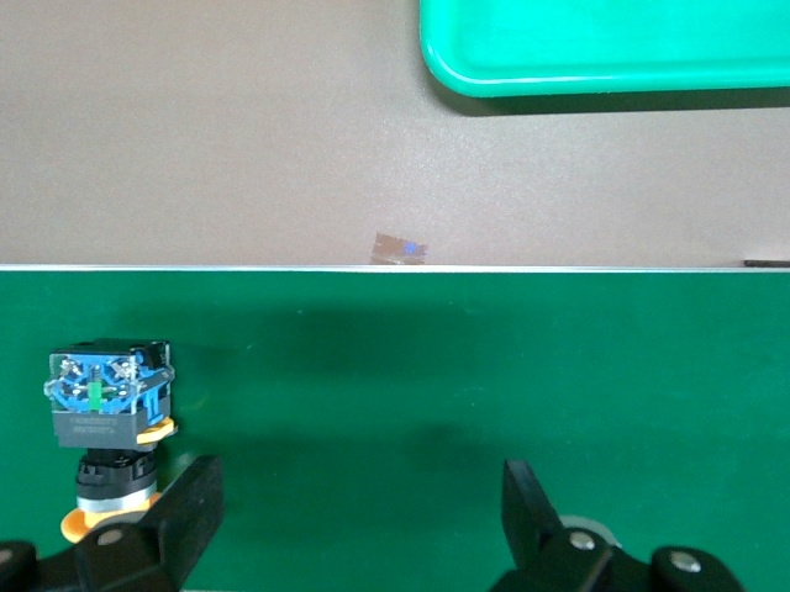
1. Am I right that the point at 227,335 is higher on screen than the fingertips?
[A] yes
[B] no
A
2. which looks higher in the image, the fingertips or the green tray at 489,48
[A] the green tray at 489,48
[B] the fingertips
A
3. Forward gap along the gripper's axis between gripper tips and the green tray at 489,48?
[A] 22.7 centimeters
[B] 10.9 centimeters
B
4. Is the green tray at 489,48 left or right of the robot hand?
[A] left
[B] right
B
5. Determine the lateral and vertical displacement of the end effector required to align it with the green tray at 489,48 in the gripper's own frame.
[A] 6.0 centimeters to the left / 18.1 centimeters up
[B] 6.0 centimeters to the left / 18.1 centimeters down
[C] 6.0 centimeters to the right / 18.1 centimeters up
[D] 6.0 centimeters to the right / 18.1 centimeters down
C
